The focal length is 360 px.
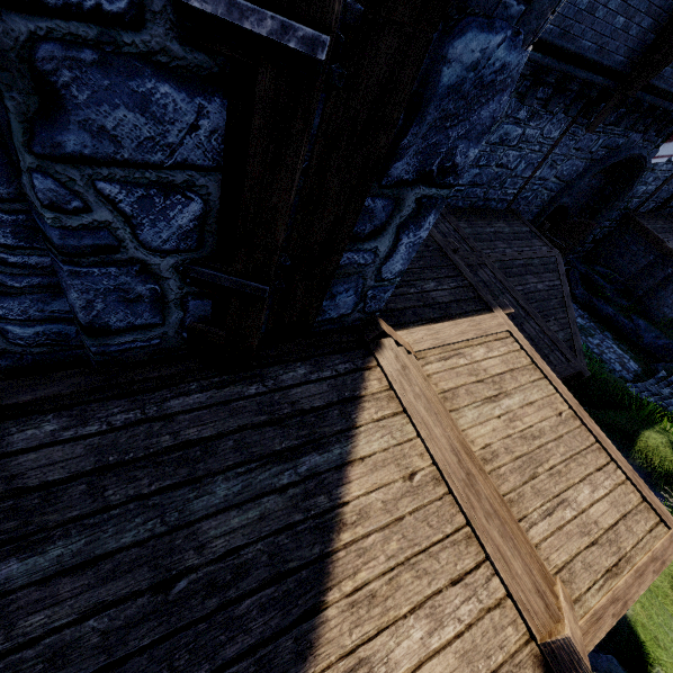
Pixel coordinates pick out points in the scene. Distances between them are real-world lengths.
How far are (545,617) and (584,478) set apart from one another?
2057 mm

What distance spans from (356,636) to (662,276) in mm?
22402

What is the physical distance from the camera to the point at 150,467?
2.13 metres

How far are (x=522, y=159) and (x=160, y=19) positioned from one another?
12.7 metres

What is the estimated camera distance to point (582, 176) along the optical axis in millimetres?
13194

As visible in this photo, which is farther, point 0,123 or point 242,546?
point 242,546

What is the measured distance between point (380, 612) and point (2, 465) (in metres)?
2.24

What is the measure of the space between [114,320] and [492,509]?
9.36 ft

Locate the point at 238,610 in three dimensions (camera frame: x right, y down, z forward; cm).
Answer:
(-51, 143, 186)

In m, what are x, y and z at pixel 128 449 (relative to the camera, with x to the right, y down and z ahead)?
(-1.25, 0.68, 2.16)

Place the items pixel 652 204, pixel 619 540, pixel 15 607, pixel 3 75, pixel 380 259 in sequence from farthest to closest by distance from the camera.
pixel 652 204 > pixel 619 540 > pixel 380 259 > pixel 15 607 > pixel 3 75

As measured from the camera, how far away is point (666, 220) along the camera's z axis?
62.0 ft

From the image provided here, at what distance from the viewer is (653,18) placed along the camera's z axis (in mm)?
8446

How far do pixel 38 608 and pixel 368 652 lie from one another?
5.36 feet

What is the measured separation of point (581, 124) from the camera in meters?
11.1

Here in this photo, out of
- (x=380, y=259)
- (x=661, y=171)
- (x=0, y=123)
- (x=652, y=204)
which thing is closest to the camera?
(x=0, y=123)

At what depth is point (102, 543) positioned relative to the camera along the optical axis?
1852mm

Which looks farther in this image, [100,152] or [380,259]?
[380,259]

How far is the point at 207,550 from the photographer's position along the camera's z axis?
77.6 inches

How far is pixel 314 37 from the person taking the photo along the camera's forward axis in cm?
121

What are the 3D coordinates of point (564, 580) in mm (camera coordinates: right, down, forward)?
(1955, 2092, 3072)

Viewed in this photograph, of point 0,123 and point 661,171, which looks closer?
point 0,123

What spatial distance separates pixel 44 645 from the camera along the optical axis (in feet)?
5.16
